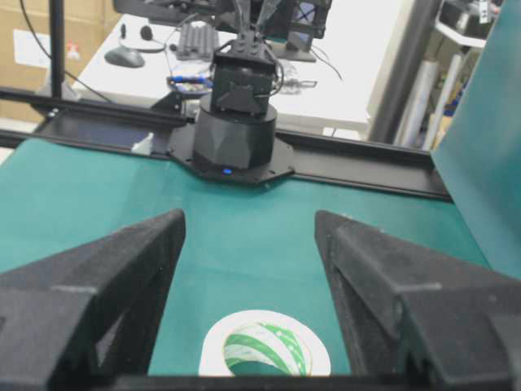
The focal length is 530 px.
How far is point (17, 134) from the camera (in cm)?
83.6
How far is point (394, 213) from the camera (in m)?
0.82
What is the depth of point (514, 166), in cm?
74.7
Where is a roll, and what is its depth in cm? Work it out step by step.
Location: (264, 345)
Edge pixels: (203, 342), (321, 342)
Size in pixels = 321 − 203 = 118 px
Real size ≈ 10.6 cm
Distance = focal length × real size ÷ size in pixels = 530 × 10.6 ÷ 118 = 47.6 cm
